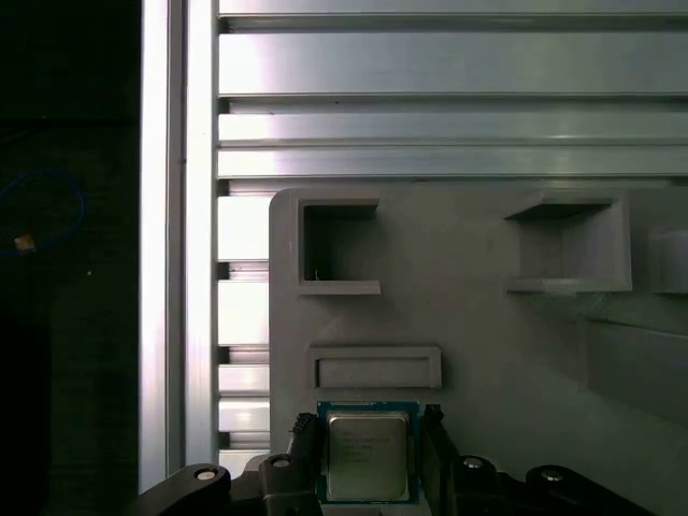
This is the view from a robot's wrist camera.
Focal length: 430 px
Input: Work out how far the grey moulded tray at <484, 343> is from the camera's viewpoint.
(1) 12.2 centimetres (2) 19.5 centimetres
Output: (2)
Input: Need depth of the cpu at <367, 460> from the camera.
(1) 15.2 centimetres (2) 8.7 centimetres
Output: (1)
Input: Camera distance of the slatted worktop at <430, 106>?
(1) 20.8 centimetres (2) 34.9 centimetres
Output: (1)
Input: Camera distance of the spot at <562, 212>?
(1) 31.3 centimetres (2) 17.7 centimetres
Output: (2)
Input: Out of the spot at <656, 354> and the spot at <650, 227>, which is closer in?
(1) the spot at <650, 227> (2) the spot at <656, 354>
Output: (2)
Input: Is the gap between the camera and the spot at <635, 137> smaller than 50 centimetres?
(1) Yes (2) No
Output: (1)
